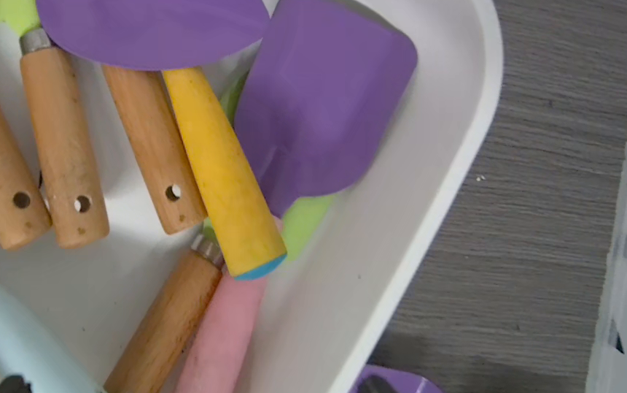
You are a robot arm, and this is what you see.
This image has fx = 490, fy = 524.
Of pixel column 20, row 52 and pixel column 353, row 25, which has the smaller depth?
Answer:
pixel column 20, row 52
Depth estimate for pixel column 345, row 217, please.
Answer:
0.242 meters
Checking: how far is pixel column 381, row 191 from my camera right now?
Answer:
0.233 meters
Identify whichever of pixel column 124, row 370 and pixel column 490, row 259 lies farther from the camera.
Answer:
pixel column 490, row 259
